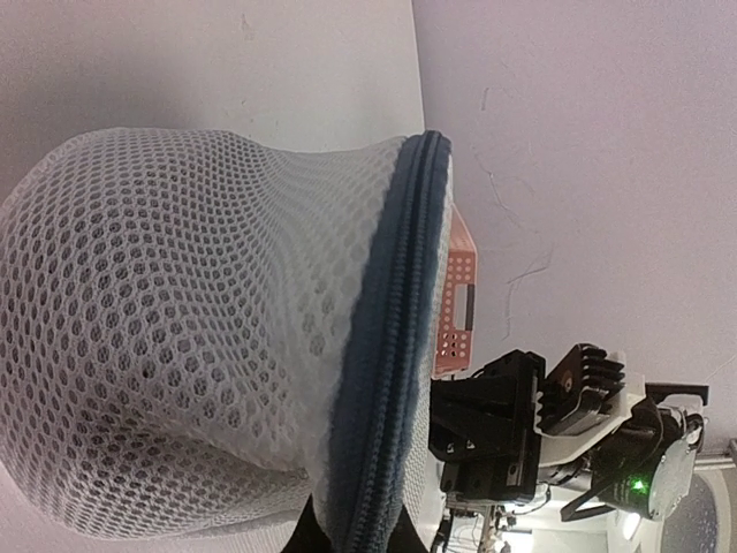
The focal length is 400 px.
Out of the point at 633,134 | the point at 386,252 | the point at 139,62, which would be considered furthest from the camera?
the point at 633,134

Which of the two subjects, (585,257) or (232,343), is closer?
(232,343)

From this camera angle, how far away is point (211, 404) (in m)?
0.09

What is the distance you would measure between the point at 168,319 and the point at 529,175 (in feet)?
2.26

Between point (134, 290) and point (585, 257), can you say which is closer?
point (134, 290)

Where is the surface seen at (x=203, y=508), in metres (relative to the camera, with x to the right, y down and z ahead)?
(-0.050, 0.077, 0.105)

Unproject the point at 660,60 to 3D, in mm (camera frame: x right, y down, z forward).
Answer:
(550, -383, 499)

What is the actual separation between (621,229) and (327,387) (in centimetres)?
72.9

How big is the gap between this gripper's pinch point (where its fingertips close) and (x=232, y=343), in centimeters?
4.7

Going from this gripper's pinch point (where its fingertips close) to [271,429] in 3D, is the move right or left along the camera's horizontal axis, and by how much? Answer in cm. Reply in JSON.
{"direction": "left", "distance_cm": 2.1}

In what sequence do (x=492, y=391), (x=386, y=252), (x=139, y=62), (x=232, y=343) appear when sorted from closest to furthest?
(x=386, y=252)
(x=232, y=343)
(x=139, y=62)
(x=492, y=391)

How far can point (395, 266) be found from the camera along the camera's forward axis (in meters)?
0.08

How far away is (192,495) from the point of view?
10.0 cm

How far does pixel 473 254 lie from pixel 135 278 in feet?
2.04

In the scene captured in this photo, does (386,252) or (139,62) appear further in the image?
(139,62)

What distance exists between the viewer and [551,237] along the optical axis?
665 mm

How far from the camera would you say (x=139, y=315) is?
0.09 meters

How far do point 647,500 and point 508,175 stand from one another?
1.980 ft

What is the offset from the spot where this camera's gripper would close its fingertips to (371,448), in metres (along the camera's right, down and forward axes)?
(0.003, -0.021, -0.028)

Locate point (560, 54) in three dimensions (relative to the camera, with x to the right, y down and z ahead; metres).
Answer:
(0.365, -0.391, 0.576)

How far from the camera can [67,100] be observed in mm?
127

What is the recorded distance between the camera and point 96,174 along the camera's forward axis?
106 millimetres

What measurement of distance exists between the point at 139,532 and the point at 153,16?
0.775 ft

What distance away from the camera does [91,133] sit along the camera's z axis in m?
0.13

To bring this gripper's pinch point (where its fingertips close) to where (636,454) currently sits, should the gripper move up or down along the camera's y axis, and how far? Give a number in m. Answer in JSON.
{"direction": "down", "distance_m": 0.059}

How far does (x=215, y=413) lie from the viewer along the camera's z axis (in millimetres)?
90

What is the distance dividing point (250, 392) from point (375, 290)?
44 mm
